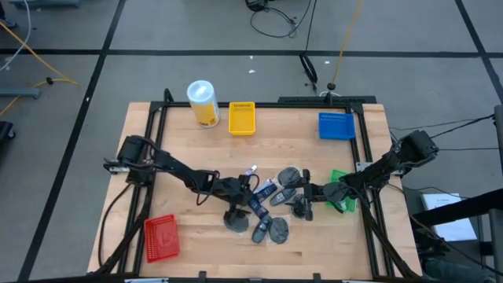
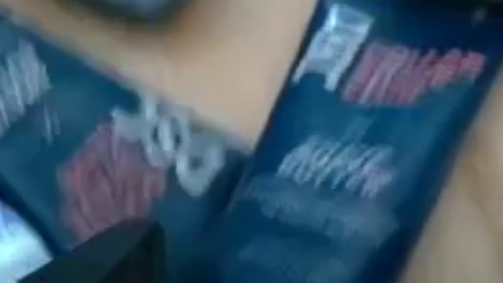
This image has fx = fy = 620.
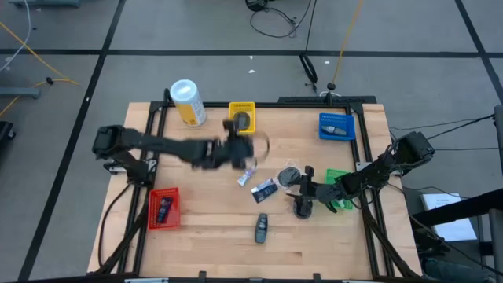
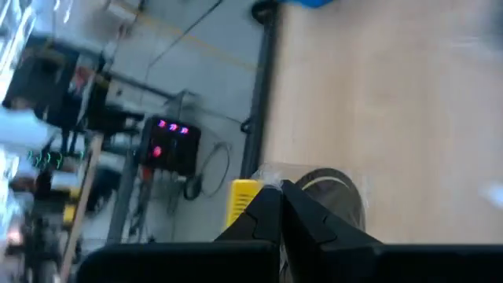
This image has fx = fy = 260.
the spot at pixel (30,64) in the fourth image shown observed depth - 235.4 cm
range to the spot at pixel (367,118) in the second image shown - 11.8 cm
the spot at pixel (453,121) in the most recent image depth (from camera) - 23.7 cm
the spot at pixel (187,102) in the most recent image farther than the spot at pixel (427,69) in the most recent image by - 258.6 cm
